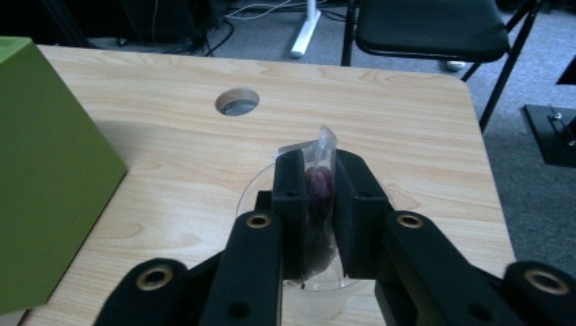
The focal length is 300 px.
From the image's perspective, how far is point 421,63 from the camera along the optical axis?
1.351 m

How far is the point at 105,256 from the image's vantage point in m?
0.222

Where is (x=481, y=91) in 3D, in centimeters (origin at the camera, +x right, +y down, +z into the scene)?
(82.5, -30.2, 124.7)

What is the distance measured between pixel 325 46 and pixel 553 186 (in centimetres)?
112.4

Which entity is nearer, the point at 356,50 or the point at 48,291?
the point at 48,291

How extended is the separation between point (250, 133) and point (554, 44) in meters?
1.849

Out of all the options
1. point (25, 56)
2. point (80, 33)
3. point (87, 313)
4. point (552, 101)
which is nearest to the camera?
point (25, 56)

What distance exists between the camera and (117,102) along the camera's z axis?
34.6cm

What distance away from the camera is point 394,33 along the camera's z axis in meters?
0.740

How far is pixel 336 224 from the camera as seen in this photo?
0.090 m

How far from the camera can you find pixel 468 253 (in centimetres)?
20.8

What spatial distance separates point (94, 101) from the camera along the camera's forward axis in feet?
1.149

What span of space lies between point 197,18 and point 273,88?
1.441 meters

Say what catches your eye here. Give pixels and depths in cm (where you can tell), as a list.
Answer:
- clear plastic cup (253, 194)
- wooden table (381, 122): 29.7 cm
- green box (48, 169): 19.4 cm
- small clear packet (321, 179)

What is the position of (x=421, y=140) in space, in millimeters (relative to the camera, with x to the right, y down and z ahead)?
(127, -21, 279)

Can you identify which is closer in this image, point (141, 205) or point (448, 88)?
point (141, 205)

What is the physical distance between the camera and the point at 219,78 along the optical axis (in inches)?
14.36

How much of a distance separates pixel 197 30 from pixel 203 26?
0.049 m
